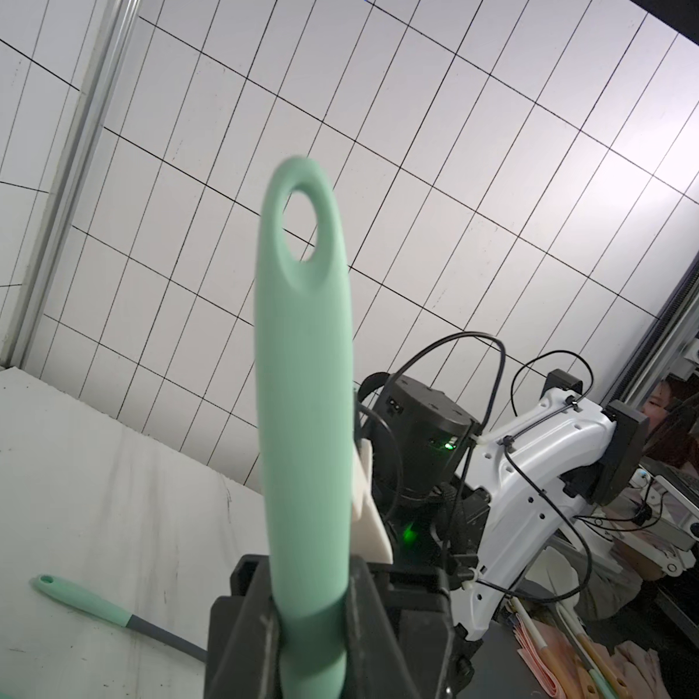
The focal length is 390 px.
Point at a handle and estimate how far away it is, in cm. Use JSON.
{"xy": [68, 593], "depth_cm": 41.1}
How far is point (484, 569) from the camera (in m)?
0.418
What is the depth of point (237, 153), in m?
0.639
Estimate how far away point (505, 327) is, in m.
0.677
